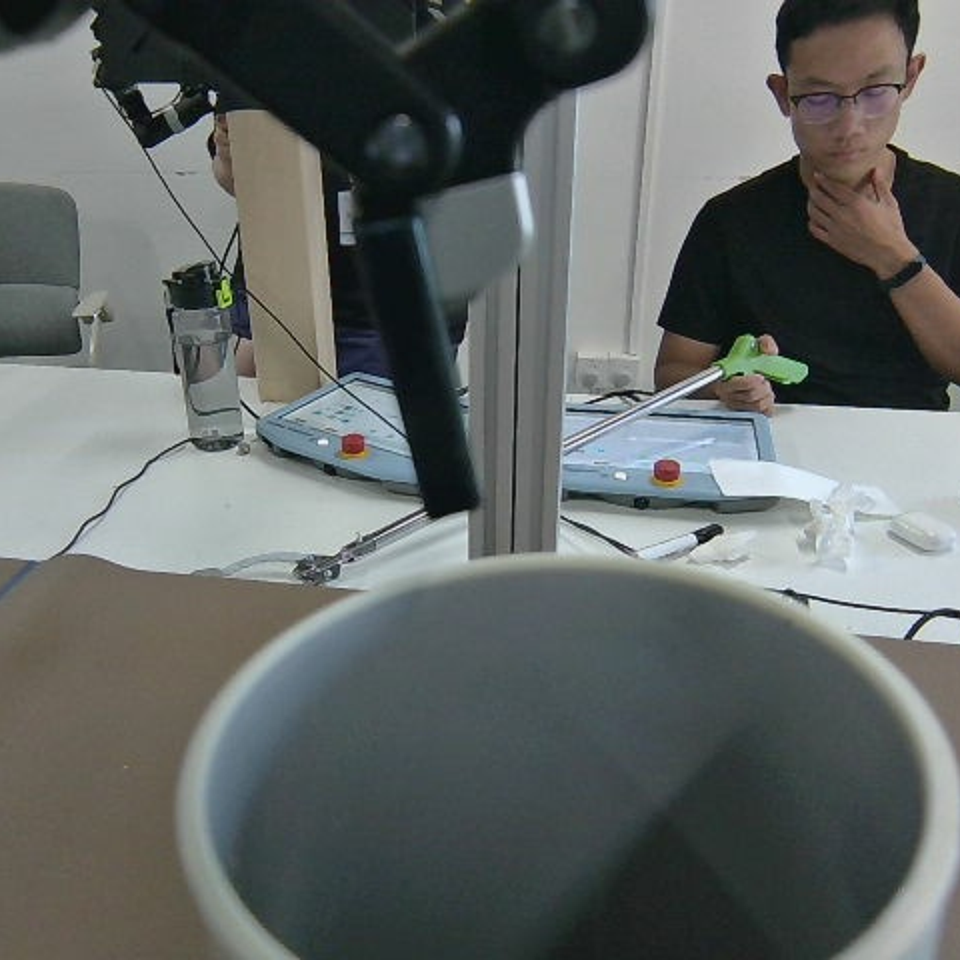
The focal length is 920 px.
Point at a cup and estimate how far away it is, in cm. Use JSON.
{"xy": [553, 759], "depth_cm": 15.6}
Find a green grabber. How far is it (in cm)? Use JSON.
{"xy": [317, 569], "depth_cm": 90.3}
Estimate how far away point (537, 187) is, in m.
0.532
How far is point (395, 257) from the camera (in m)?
0.163
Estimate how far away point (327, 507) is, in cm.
104.7
